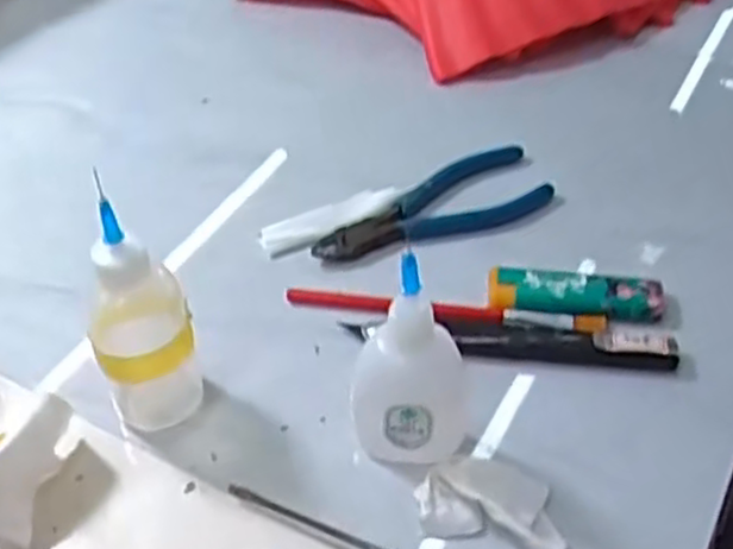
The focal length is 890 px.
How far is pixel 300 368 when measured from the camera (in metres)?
0.390

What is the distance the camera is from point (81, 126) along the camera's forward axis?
0.515 meters

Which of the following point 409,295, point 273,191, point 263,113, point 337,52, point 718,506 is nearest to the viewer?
point 409,295

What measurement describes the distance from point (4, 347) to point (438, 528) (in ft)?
0.691

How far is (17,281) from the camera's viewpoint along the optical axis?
0.420m

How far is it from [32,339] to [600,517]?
25.5 centimetres

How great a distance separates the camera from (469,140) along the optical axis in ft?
1.605

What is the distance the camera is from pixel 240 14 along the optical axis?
0.613 meters

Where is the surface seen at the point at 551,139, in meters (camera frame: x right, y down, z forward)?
(0.103, -0.075, 0.492)

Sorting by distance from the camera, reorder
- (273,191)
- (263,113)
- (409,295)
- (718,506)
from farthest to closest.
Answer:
(263,113), (273,191), (718,506), (409,295)

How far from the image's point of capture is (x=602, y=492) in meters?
0.341

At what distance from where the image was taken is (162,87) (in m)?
0.546

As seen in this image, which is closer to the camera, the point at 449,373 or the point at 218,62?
the point at 449,373

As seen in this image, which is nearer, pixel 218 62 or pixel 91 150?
pixel 91 150

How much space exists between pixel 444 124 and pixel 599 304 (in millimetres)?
159

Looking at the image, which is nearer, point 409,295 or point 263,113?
point 409,295

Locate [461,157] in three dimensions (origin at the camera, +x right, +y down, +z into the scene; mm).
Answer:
(50, -62, 472)

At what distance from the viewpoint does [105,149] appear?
0.498 m

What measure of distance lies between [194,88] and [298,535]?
12.29 inches

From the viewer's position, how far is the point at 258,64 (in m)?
0.567

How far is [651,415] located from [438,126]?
0.216 meters

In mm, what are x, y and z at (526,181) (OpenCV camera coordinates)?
(84, -49, 463)

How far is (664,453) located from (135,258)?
0.217 m
